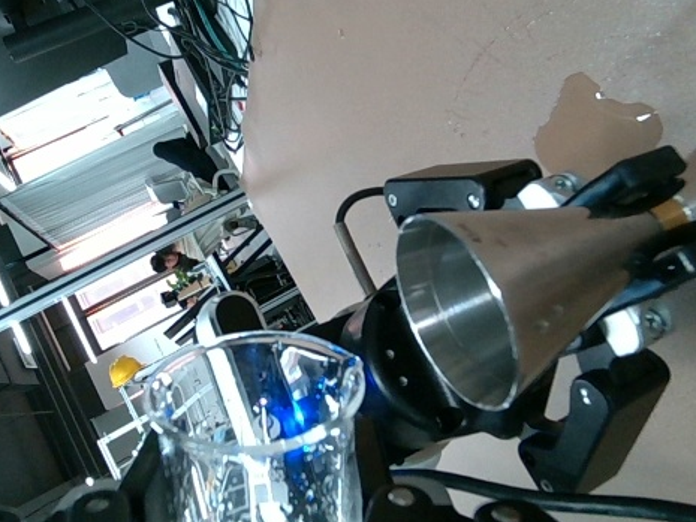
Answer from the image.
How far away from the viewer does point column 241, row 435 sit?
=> Maybe 163 millimeters.
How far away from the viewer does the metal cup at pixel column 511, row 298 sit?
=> Maybe 118 millimeters.
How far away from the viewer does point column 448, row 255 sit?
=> Maybe 145 millimeters.
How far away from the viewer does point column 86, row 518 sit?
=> Maybe 109 millimeters.
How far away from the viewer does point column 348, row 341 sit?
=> Maybe 264 millimeters.
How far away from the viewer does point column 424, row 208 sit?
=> Maybe 222 millimeters.
